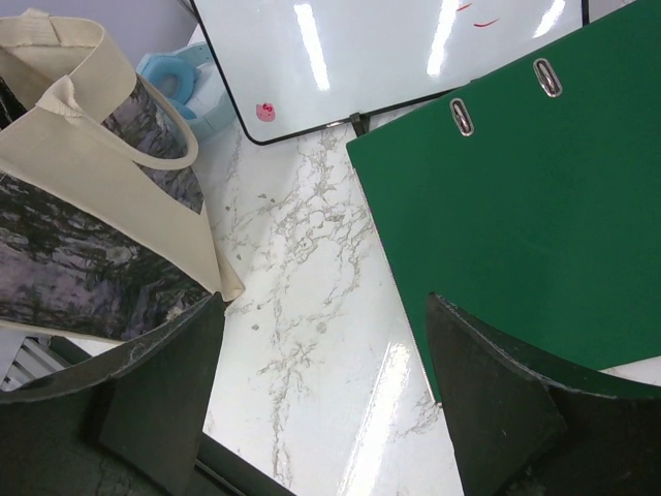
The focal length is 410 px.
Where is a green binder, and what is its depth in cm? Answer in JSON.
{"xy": [524, 219], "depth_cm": 36.1}
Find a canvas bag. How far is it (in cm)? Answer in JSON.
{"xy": [108, 252], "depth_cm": 44.2}
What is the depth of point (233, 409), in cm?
47.8
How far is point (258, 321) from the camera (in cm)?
50.3
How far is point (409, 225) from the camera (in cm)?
40.2
